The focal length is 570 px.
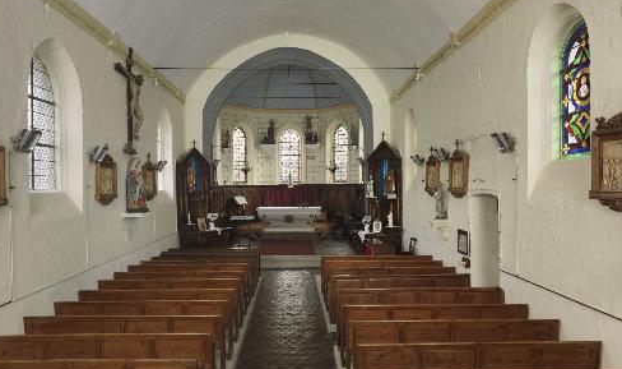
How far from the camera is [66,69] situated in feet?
30.2

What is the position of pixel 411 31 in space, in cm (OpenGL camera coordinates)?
(233, 357, -1323)

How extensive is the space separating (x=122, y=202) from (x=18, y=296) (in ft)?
14.4

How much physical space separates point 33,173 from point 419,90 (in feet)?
31.9

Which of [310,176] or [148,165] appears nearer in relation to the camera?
[148,165]

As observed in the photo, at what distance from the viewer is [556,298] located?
738cm

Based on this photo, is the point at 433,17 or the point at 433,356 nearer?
the point at 433,356

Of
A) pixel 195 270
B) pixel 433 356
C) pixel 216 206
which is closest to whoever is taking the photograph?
pixel 433 356

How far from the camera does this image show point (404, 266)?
38.3 ft

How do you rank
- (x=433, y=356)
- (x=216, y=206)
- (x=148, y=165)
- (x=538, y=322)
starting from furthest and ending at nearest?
(x=216, y=206) → (x=148, y=165) → (x=538, y=322) → (x=433, y=356)

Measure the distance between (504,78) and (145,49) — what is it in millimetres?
7876

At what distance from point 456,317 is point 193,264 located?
234 inches

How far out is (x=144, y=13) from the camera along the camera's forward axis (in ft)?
37.1

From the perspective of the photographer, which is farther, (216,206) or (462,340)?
(216,206)

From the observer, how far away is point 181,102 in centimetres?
1787

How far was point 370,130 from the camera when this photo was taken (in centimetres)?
1954

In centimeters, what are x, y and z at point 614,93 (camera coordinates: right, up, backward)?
(321, 96, -610)

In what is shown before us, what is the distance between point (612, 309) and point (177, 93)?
541 inches

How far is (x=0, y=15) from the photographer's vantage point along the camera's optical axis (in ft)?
22.6

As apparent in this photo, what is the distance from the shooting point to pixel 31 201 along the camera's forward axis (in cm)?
813

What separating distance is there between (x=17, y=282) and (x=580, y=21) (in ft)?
26.7

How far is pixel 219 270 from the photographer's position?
1113 centimetres

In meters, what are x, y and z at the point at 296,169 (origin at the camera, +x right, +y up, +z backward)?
(-0.78, 0.80, -29.39)
